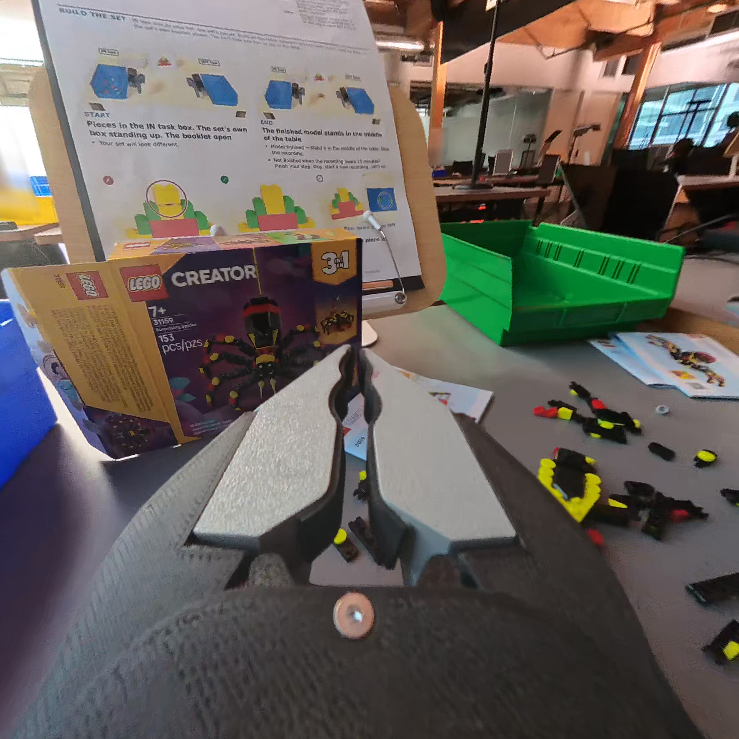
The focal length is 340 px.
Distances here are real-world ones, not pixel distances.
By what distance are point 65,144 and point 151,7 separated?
5.66 inches

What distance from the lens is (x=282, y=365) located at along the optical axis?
26.0 cm

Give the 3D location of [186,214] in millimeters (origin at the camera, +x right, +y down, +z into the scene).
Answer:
(-156, -131, 283)

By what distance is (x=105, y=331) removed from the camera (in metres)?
0.197

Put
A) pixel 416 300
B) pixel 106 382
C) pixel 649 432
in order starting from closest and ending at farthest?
pixel 106 382
pixel 649 432
pixel 416 300

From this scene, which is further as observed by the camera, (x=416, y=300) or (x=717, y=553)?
(x=416, y=300)

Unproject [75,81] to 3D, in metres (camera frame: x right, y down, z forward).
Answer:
(-0.224, -0.219, 0.253)

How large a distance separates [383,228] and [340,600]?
1.158 ft

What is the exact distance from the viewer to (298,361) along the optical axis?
10.40 inches

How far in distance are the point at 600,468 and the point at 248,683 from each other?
266 mm

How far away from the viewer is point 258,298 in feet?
0.744

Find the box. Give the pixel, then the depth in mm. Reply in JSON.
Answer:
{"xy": [199, 340], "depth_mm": 223}

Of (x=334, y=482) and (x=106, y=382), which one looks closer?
(x=334, y=482)

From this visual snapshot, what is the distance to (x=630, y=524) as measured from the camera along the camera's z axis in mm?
201

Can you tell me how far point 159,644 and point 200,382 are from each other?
0.216 m

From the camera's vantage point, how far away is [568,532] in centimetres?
6.6

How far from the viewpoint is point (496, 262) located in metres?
0.378

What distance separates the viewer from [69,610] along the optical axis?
15.4 centimetres
